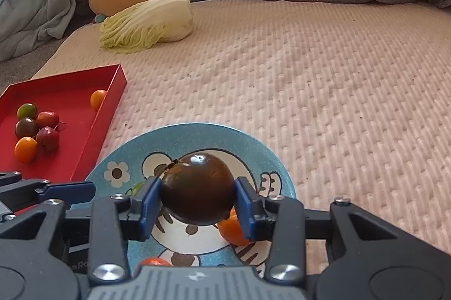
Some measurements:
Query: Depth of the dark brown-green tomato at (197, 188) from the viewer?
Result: 12.6 centimeters.
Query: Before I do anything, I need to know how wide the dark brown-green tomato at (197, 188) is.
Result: 3.3 centimeters.
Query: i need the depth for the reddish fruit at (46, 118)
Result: 38.7 centimeters.
